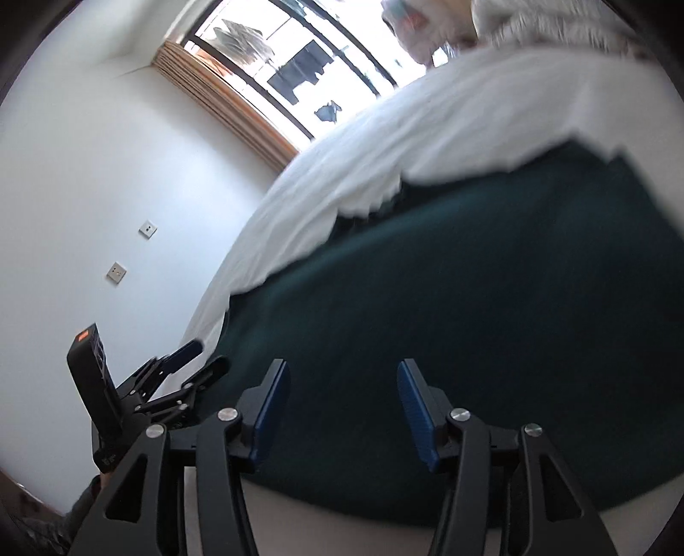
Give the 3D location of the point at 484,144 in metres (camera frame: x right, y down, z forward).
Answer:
(0.201, -0.213, 0.286)

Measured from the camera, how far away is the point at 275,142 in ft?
6.700

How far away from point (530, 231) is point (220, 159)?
7.285 feet

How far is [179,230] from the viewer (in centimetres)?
135.9

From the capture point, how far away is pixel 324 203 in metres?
0.505

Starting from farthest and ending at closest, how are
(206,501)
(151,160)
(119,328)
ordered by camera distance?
(151,160)
(119,328)
(206,501)

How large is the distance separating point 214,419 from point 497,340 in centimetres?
15.4

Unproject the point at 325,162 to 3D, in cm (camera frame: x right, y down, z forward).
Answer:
(-5.3, -42.2, 76.0)

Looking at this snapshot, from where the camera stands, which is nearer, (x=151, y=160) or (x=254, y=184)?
(x=151, y=160)

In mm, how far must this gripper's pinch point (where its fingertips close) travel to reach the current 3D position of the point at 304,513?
134

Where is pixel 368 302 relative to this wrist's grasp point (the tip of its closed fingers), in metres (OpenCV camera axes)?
(0.022, -0.030, 0.101)

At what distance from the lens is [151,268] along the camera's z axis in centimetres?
116.2

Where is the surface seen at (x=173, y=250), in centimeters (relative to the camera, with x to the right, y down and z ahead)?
(-98.4, -26.1, 130.2)

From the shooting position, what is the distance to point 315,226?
1.523ft

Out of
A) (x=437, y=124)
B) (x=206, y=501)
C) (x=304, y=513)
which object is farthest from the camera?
(x=437, y=124)

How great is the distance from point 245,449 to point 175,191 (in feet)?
6.067

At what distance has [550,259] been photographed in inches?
5.44

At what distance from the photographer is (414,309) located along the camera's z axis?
0.644 feet

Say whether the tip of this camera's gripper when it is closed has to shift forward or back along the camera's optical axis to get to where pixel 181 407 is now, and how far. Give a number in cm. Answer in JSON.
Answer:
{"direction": "forward", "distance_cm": 4.8}

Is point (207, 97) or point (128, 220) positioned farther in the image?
point (207, 97)

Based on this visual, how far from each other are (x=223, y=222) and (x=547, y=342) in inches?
74.38

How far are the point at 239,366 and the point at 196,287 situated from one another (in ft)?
4.266

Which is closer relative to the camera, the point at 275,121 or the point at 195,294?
the point at 195,294

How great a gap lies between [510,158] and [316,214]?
1.194 ft

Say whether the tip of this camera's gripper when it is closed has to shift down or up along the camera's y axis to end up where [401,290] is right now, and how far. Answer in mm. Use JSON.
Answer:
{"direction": "up", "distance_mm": 40}

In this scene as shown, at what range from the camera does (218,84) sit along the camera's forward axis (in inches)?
61.83

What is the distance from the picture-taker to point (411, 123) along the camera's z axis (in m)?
0.512
